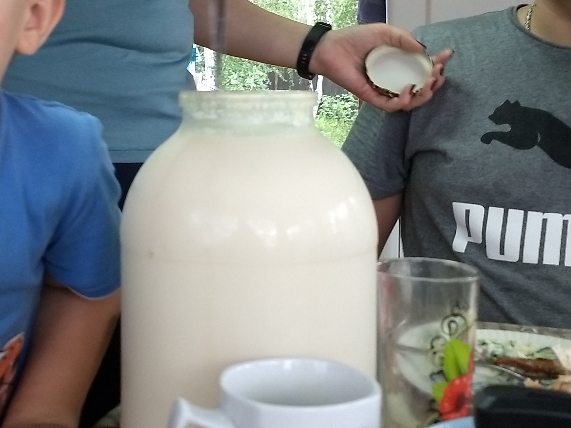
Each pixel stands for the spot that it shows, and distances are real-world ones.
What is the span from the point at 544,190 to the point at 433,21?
2311 mm

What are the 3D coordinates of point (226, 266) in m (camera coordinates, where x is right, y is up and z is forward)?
(-0.03, -0.03, 0.50)

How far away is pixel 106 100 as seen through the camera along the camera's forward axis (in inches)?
39.2

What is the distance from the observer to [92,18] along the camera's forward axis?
3.23 feet

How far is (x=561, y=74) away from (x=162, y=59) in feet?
2.26

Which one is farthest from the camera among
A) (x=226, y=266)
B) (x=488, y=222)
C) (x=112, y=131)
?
(x=488, y=222)

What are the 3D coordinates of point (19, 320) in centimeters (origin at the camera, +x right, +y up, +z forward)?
(-24, -10, 77)

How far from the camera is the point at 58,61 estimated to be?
3.20 feet

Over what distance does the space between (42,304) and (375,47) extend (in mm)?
700

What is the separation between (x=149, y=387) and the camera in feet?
1.79

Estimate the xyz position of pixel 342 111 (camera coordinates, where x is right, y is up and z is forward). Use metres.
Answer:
(0.29, 0.53, 4.48)

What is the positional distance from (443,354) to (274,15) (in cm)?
75

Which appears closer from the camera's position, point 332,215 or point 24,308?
point 332,215

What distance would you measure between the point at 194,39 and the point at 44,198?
0.57m

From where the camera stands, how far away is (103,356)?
85cm

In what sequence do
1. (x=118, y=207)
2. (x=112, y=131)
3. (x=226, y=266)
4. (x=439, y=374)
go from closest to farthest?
1. (x=226, y=266)
2. (x=439, y=374)
3. (x=118, y=207)
4. (x=112, y=131)

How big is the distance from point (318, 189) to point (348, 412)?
5.6 inches

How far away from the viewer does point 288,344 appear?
52cm

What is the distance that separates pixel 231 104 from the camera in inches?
21.0

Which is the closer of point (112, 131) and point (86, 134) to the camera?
point (86, 134)

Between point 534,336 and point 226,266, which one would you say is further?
point 534,336

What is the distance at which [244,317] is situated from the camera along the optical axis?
1.67ft

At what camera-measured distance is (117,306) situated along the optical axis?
83 cm
